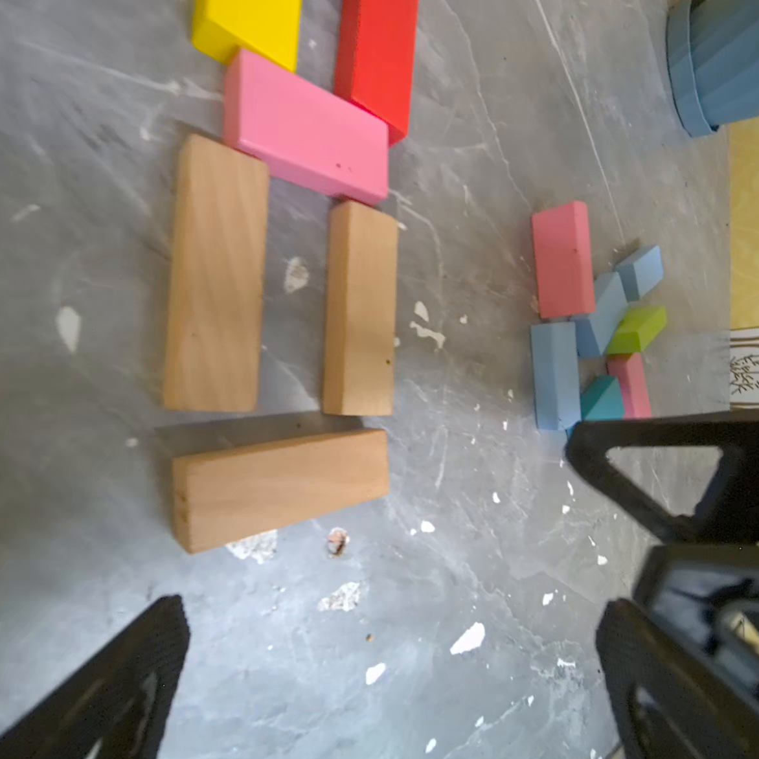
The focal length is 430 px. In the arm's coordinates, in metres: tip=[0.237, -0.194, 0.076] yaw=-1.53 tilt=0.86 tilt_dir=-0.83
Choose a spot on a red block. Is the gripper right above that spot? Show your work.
Red block: at (366, 46)
Where the gripper would land: (248, 540)
Offset right in the picture ≈ 0.038 m
Offset up in the picture ≈ 0.172 m
Picture right, in the arm's axes = (cos(yaw), sin(yaw)) = (cos(-1.53), sin(-1.53)) = (0.041, -0.999)
Picture up, in the arm's axes = (-sin(yaw), cos(yaw)) = (0.999, 0.041)
Move = offset right × picture right + offset up × picture up = 0.038 × (0.041, -0.999) + 0.172 × (0.999, 0.041) = (0.173, -0.031) m
Target = tip + move = (0.237, -0.194) + (0.173, -0.031) = (0.410, -0.225) m
Distance to move = √(0.173² + (-0.031)²) = 0.176 m
Lined up (within 0.02 m)? 0.176 ≥ 0.02, so no
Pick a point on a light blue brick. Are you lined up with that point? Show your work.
Light blue brick: at (557, 373)
Where the gripper would land: (248, 540)
Offset right in the picture ≈ 0.179 m
Offset up in the picture ≈ 0.057 m
Picture right, in the arm's axes = (cos(yaw), sin(yaw)) = (cos(-1.53), sin(-1.53)) = (0.041, -0.999)
Picture up, in the arm's axes = (-sin(yaw), cos(yaw)) = (0.999, 0.041)
Move = offset right × picture right + offset up × picture up = 0.179 × (0.041, -0.999) + 0.057 × (0.999, 0.041) = (0.064, -0.176) m
Target = tip + move = (0.237, -0.194) + (0.064, -0.176) = (0.301, -0.370) m
Distance to move = √(0.064² + (-0.176)²) = 0.187 m
Lined up (within 0.02 m)? 0.187 ≥ 0.02, so no
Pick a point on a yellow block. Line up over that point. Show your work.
Yellow block: at (250, 28)
Where the gripper would land: (248, 540)
Offset right in the picture ≈ -0.009 m
Offset up in the picture ≈ 0.153 m
Picture right, in the arm's axes = (cos(yaw), sin(yaw)) = (cos(-1.53), sin(-1.53)) = (0.041, -0.999)
Picture up, in the arm's axes = (-sin(yaw), cos(yaw)) = (0.999, 0.041)
Move = offset right × picture right + offset up × picture up = -0.009 × (0.041, -0.999) + 0.153 × (0.999, 0.041) = (0.152, 0.015) m
Target = tip + move = (0.237, -0.194) + (0.152, 0.015) = (0.389, -0.179) m
Distance to move = √(0.152² + 0.015²) = 0.153 m
Lined up to begin with (within 0.02 m)? 0.153 ≥ 0.02, so no
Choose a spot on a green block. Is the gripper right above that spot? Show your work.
Green block: at (643, 322)
Where the gripper would land: (248, 540)
Offset right in the picture ≈ 0.280 m
Offset up in the picture ≈ 0.095 m
Picture right, in the arm's axes = (cos(yaw), sin(yaw)) = (cos(-1.53), sin(-1.53)) = (0.041, -0.999)
Picture up, in the arm's axes = (-sin(yaw), cos(yaw)) = (0.999, 0.041)
Move = offset right × picture right + offset up × picture up = 0.280 × (0.041, -0.999) + 0.095 × (0.999, 0.041) = (0.106, -0.276) m
Target = tip + move = (0.237, -0.194) + (0.106, -0.276) = (0.343, -0.470) m
Distance to move = √(0.106² + (-0.276)²) = 0.296 m
Lined up (within 0.02 m)? 0.296 ≥ 0.02, so no
